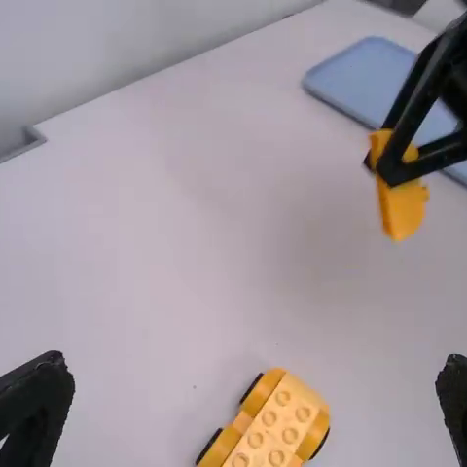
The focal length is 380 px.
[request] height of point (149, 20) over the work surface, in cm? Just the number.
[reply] 5.8
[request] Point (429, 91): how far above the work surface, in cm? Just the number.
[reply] 20.9
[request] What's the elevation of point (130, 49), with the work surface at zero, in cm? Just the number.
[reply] 3.0
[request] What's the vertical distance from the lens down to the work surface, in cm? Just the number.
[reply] 29.4
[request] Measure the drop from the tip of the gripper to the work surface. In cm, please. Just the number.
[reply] 19.9
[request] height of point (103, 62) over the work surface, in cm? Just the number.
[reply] 2.6
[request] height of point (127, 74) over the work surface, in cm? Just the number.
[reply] 0.0
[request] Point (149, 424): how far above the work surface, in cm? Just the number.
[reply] 0.0
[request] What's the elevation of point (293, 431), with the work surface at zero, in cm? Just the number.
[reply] 4.0
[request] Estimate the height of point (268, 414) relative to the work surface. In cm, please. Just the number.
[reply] 3.9
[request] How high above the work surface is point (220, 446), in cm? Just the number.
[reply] 3.1
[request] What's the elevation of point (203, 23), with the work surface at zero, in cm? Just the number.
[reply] 3.2
